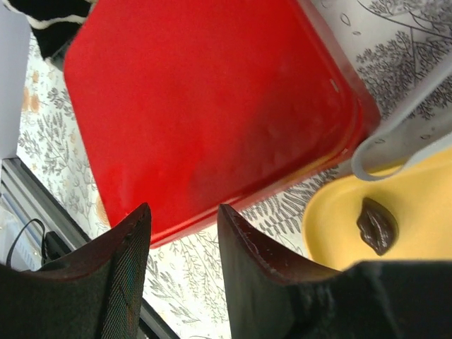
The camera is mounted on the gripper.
Question: Does the hand's line of travel pass the chocolate at a distance of 4 cm or less? (Y/N)
Answer: N

Question: Does the hand's line of travel pass the red lid at a distance of 1 cm or less? (Y/N)
Answer: N

Question: How far must the end effector move forward until its tips are level with the yellow tray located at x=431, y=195? Give it in centimeters. Use a full sentence.
Answer: For the fingertips to be even with the yellow tray, the arm must advance 1.1 cm.

Question: How far forward along the tool axis does the red lid sit relative to the gripper's fingertips? Give it in centimeters. Use a full sentence.
Answer: Projected onto the approach axis, the distance from the fingertips to the red lid comes to 5.2 cm.

Question: What left-right shift would put the TCP in line with the yellow tray? Give it in centimeters. Use a full sentence.
Answer: Taken left-right from the claw, the yellow tray is located 13.0 cm right.

